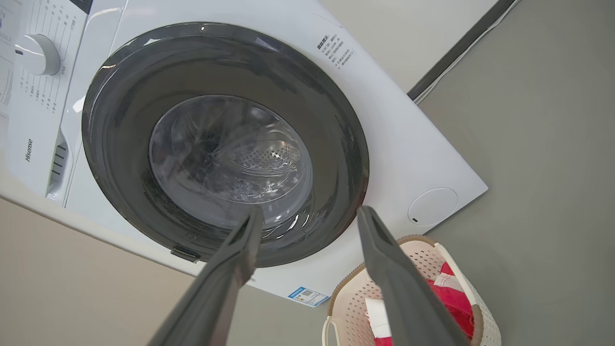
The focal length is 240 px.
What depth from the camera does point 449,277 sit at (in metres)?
0.432

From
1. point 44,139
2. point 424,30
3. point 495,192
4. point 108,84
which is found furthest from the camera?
point 424,30

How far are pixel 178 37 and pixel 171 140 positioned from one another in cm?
19.4

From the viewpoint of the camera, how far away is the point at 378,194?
1.590ft

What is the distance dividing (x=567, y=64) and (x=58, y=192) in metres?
1.143

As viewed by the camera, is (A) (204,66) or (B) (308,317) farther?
(B) (308,317)

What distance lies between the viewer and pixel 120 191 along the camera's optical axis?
1.405 feet

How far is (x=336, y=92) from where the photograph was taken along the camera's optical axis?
0.330m

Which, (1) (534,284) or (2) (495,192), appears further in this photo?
(2) (495,192)

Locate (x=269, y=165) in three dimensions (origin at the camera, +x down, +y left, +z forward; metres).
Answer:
(-0.017, 0.079, 0.485)

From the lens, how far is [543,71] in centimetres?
55.4

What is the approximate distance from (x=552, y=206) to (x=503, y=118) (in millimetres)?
264

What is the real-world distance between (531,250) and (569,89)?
38.3 cm

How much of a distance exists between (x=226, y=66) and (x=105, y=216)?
42.3 centimetres

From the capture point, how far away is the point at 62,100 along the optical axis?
34.8 centimetres

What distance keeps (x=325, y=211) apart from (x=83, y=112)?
423 millimetres

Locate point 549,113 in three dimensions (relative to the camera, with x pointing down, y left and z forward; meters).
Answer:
(-0.138, -0.544, 0.509)

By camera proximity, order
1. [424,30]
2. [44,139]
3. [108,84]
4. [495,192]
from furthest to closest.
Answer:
[424,30], [495,192], [44,139], [108,84]

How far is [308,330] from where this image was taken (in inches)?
29.82

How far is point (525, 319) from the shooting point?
375 mm

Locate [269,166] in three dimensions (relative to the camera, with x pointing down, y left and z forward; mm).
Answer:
(-16, 79, 486)

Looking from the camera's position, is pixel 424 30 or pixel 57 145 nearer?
pixel 57 145

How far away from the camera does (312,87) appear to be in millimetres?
324
